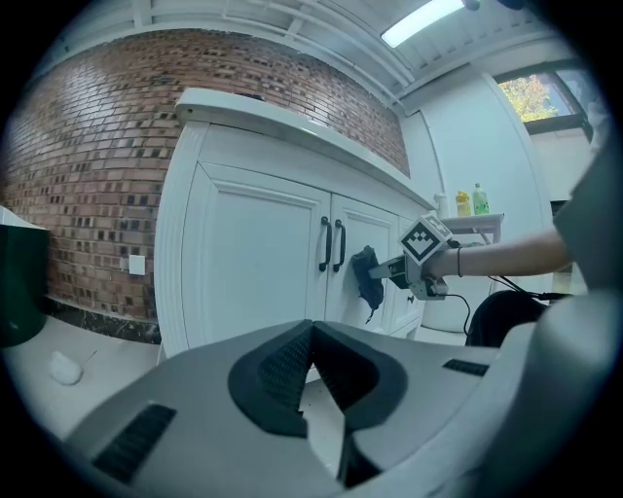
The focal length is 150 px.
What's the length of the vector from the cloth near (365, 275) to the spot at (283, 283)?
Approx. 196mm
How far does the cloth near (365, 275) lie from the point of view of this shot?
Approx. 344mm
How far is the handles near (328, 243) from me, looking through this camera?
Approx. 338mm
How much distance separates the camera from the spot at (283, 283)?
Approx. 299mm
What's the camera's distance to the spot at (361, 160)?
Approx. 350mm
